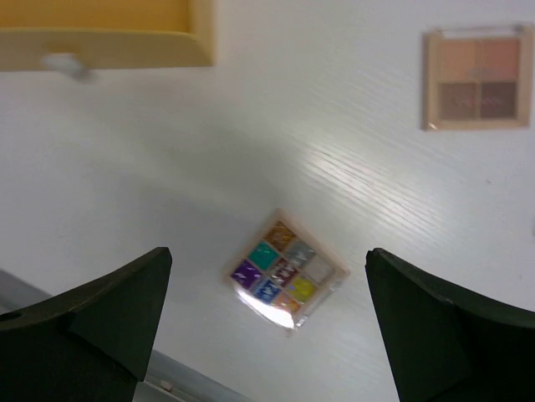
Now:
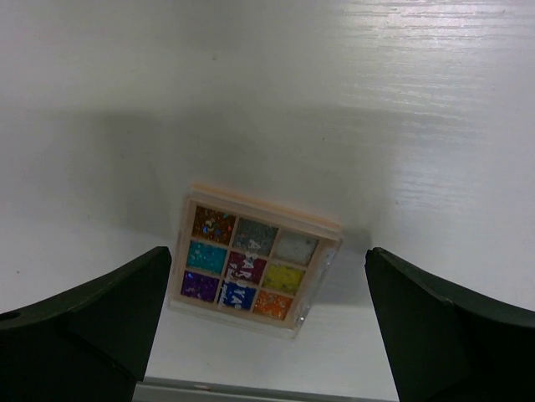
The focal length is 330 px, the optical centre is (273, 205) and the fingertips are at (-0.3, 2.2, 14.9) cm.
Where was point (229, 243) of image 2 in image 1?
[282, 252]
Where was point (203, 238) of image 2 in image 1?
[269, 242]
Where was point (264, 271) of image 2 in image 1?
[293, 279]
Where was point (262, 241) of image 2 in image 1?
[302, 258]
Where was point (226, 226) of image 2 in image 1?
[288, 240]
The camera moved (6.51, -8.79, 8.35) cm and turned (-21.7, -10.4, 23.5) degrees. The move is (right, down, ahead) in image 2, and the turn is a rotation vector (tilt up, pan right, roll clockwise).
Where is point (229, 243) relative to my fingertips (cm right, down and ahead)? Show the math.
Same point in image 1: (282, 252)
Lens distortion: small
Without the rotation = (282, 252) rotated by (21.7, 10.4, -23.5) degrees = (335, 107)
Shift in y = 107 - 243 = -136 px
Pixels from centre = 107 - 205 = -98 px
Depth = (focal length × move down - pixels from centre × move ahead) / shift = (330 × (-8.79) - (-98) × 8.35) / (-136) = (-2900.7 - (-818.3)) / (-136) = -2082.4 / (-136) = 15.3 cm
Right of the camera = (x - centre x) × depth / focal length = (229 - 273) × 15.3 / 330 = -2.0 cm
Down from the camera = (y - centre y) × depth / focal length = (243 - 205) × 15.3 / 330 = 1.8 cm
From the fingertips = (right, down, depth) - fingertips = (-2.0, 1.8, 15.3) - (-0.3, 2.2, 14.9) = (-1.7, -0.4, 0.4) cm
Would the fingertips close on that exact spot? maybe
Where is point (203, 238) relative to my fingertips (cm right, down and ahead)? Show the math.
Same point in image 1: (269, 242)
Lens distortion: small
Without the rotation = (269, 242) rotated by (21.7, 10.4, -23.5) degrees = (319, 103)
Shift in y = 103 - 238 = -135 px
Pixels from centre = 103 - 205 = -102 px
Depth = (focal length × move down - pixels from centre × move ahead) / shift = (330 × (-8.79) - (-102) × 8.35) / (-135) = (-2900.7 - (-851.7)) / (-135) = -2049 / (-135) = 15.2 cm
Right of the camera = (x - centre x) × depth / focal length = (203 - 273) × 15.2 / 330 = -3.2 cm
Down from the camera = (y - centre y) × depth / focal length = (238 - 205) × 15.2 / 330 = 1.5 cm
From the fingertips = (right, down, depth) - fingertips = (-3.2, 1.5, 15.2) - (-0.3, 2.2, 14.9) = (-2.9, -0.7, 0.3) cm
Would the fingertips close on that exact spot? maybe
